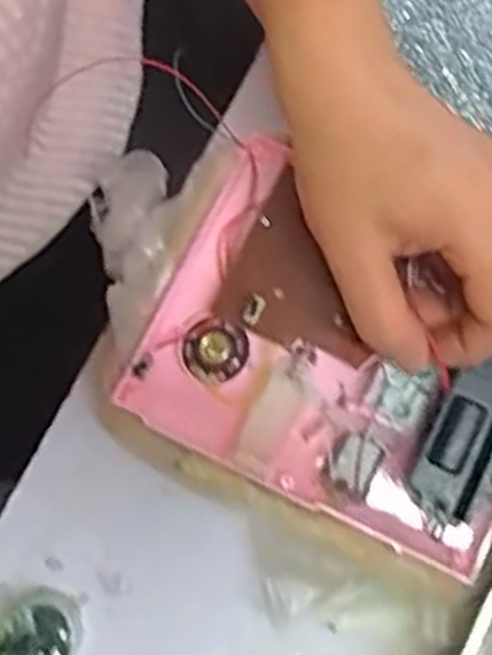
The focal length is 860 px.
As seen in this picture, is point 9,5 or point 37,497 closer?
point 9,5

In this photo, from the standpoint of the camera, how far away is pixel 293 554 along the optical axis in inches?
15.07

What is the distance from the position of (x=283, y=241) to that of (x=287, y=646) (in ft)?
0.572

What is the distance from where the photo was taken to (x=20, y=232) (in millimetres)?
396

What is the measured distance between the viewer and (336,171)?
1.013 ft

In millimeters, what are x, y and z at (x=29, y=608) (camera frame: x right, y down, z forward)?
(-89, 114, 385)

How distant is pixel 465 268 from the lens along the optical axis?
302mm

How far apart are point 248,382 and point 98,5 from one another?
0.692ft

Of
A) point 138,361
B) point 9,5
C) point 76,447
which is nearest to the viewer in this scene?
point 9,5

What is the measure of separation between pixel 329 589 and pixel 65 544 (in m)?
0.119

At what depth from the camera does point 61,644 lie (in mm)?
387

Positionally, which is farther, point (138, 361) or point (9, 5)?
point (138, 361)

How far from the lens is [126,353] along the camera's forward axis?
0.377 m

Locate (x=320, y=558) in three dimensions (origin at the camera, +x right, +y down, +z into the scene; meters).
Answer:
(0.032, 0.096, 0.380)

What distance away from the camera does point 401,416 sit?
1.190 feet

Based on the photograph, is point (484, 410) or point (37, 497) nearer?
point (484, 410)

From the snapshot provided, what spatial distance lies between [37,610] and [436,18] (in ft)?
1.045

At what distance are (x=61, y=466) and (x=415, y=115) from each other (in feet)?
0.743

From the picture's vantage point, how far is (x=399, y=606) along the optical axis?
0.374 metres

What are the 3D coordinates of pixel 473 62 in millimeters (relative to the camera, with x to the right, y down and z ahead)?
(106, -123, 385)

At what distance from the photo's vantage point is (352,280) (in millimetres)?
315

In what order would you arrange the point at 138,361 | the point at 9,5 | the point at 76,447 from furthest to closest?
1. the point at 76,447
2. the point at 138,361
3. the point at 9,5

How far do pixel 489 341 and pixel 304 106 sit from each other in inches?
4.40
